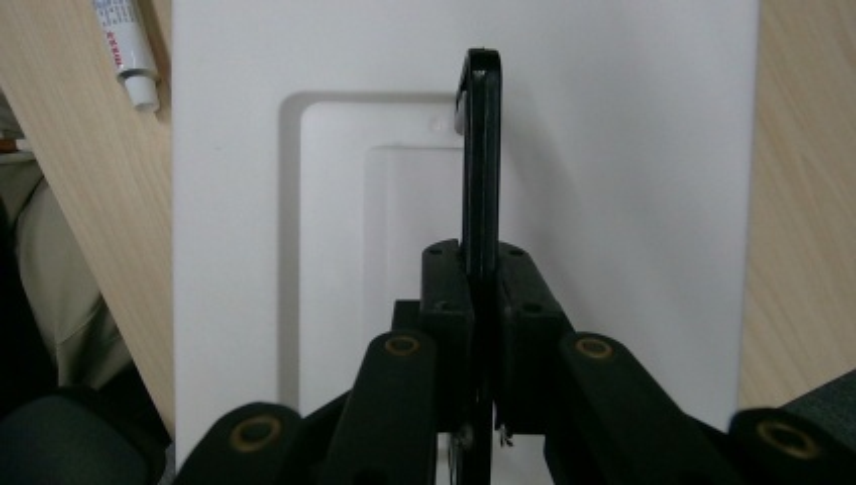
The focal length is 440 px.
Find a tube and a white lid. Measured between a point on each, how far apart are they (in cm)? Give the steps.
Tube: at (126, 49), depth ≈ 24.6 cm
White lid: at (628, 152), depth ≈ 17.0 cm
Offset across the image ≈ 25.9 cm
Depth offset = 24.6 - 17.0 = 7.6 cm
Total distance = √(offset across the image² + depth offset²) = √(25.9² + 7.6²) = 27.0 cm
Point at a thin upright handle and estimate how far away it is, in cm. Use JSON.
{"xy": [481, 152], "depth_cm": 8.7}
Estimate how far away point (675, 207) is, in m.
0.171
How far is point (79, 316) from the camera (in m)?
0.337
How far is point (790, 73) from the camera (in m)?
0.275
